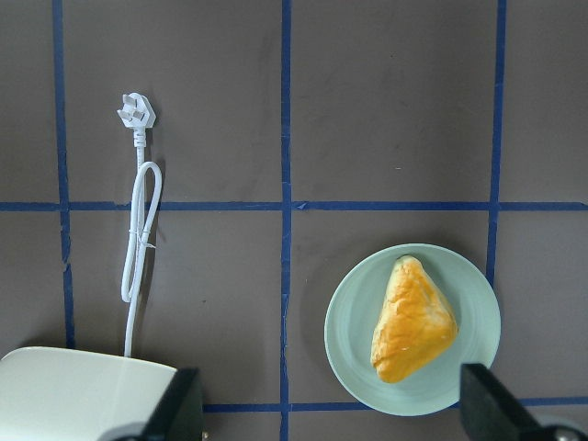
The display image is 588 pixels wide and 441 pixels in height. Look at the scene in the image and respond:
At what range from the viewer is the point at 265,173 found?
1.545 ft

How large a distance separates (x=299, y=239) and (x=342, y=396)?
195mm

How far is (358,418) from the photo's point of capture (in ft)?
1.660

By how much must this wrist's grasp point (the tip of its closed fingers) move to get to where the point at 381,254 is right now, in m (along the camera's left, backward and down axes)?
(-0.079, -0.305, -0.019)

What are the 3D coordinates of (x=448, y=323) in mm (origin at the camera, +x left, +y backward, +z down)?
(-157, -447, 112)

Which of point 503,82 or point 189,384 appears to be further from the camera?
point 503,82

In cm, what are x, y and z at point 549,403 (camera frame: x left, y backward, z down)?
(-30.5, -51.3, 22.7)

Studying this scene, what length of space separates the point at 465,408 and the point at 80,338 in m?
0.466

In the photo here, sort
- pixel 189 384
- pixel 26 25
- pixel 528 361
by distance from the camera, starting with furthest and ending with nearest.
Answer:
pixel 528 361, pixel 26 25, pixel 189 384

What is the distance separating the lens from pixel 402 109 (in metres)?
0.468

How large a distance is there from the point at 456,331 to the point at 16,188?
50.4 cm

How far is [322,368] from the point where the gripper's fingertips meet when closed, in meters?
0.358

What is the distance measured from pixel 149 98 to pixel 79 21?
10.7 cm

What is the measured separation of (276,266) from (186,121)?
18.9 cm

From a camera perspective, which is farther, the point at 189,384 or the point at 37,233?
the point at 37,233

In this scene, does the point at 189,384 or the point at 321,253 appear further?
the point at 321,253

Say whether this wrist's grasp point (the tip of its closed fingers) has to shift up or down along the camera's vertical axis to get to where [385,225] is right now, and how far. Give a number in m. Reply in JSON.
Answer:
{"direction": "up", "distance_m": 0.051}

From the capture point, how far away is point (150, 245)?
0.456 meters

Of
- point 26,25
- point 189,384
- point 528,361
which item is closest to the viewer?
point 189,384

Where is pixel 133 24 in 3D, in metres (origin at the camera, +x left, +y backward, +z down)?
(0.176, -0.449, -0.205)

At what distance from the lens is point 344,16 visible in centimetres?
45.5

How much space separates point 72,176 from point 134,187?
0.082m

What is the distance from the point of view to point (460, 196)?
481 mm

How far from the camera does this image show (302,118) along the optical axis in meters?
0.466

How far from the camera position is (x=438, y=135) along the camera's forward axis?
18.62 inches

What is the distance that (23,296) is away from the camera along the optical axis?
1.568 feet

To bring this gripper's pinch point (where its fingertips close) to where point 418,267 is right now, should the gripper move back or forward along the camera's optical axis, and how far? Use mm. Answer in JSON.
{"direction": "forward", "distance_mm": 297}
